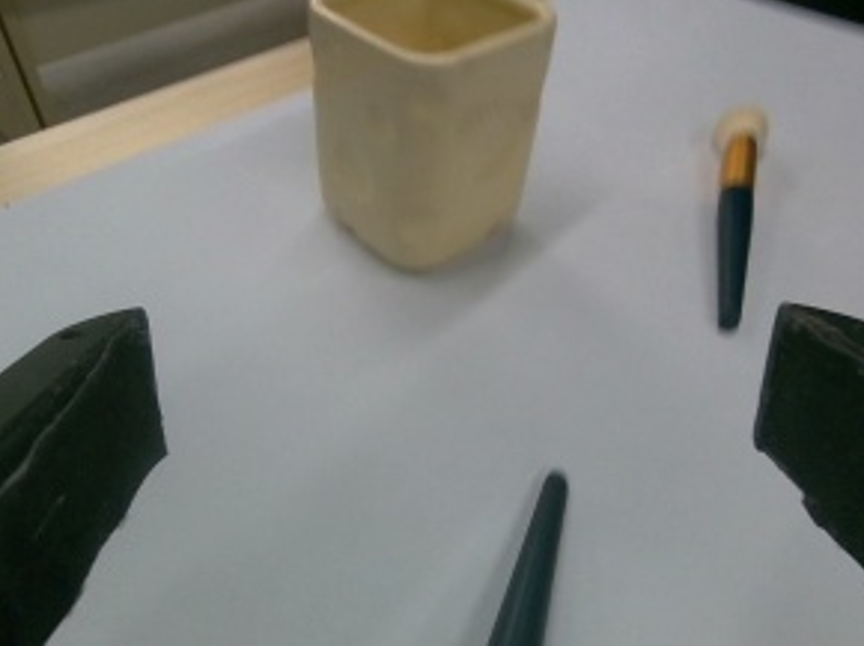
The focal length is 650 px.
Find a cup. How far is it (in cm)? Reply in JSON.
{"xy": [433, 111], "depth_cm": 24.1}
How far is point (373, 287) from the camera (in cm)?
29.9
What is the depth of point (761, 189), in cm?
36.4
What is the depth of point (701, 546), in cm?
21.6
